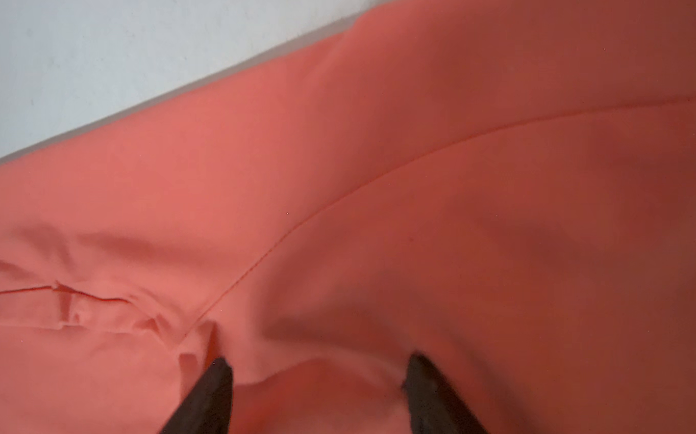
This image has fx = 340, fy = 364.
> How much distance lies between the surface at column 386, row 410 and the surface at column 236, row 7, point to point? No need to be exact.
13 cm
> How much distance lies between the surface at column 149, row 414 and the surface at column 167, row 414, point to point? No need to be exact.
1 cm
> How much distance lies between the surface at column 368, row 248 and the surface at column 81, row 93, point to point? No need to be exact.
14 cm
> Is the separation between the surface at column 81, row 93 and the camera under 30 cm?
Yes
